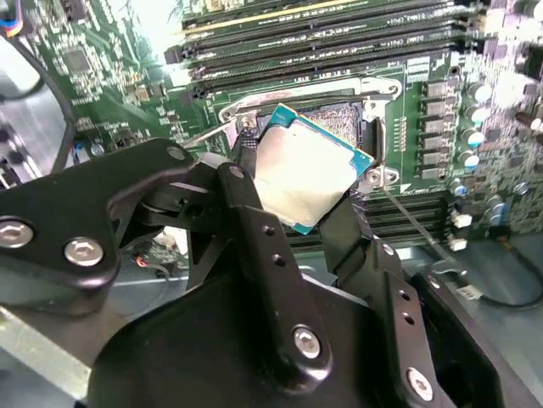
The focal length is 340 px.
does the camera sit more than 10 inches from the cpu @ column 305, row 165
no

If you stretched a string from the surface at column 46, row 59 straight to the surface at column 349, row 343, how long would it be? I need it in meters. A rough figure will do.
That's roughly 0.21 meters.

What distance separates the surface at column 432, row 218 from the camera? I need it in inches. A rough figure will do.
Depth: 9 inches.

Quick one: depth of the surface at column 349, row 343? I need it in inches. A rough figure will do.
3 inches.

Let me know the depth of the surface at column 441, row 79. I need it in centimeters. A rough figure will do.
The surface at column 441, row 79 sits about 18 centimeters away.

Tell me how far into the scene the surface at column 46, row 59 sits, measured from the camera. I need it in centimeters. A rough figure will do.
Depth: 18 centimeters.

